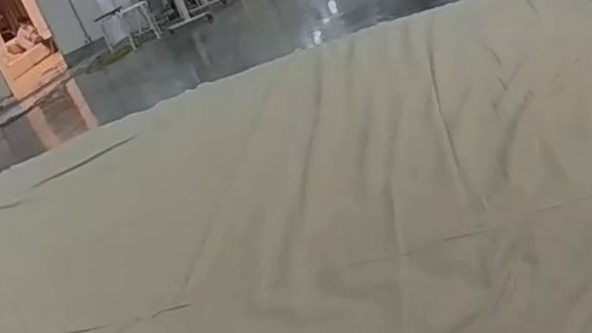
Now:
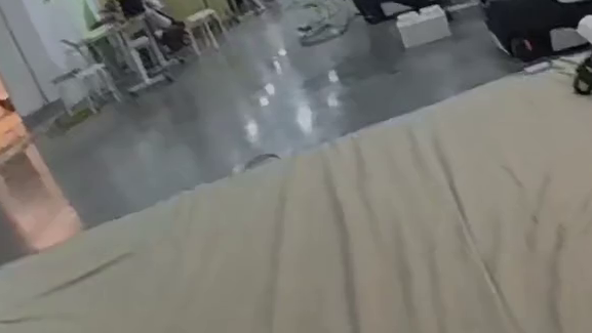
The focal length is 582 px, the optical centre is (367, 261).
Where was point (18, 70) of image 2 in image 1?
[62, 8]
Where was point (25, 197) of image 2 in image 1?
[61, 128]
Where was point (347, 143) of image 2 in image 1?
[344, 41]
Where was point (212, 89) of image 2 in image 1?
[252, 27]
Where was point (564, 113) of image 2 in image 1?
[561, 8]
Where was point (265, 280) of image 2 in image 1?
[235, 149]
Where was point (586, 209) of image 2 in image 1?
[559, 79]
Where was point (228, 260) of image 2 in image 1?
[208, 138]
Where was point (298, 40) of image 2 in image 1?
out of view
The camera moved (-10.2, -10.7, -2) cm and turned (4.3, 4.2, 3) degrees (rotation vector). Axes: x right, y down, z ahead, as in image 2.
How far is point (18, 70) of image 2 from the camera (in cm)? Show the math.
Same point in image 1: (62, 8)
Lens distortion: too large to triangulate
Estimated depth ≈ 603.5 cm
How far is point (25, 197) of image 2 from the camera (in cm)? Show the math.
Same point in image 1: (61, 128)
Lens distortion: too large to triangulate
Estimated depth ≈ 396.1 cm
